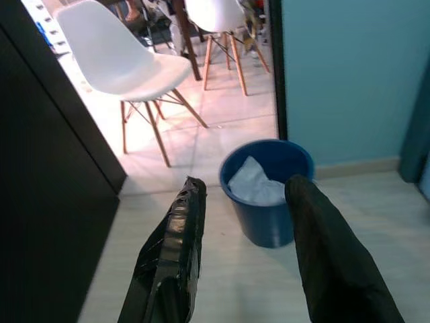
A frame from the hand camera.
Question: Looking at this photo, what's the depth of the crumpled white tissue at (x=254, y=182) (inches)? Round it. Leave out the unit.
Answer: 37

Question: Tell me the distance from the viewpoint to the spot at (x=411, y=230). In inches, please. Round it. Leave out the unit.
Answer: 36

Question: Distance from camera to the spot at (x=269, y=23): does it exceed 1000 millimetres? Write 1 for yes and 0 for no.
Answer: 0

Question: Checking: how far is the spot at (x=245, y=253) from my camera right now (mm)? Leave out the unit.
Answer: 972

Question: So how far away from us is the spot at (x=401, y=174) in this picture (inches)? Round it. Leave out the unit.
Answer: 41

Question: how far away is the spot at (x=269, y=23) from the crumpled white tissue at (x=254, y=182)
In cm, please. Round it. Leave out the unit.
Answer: 50

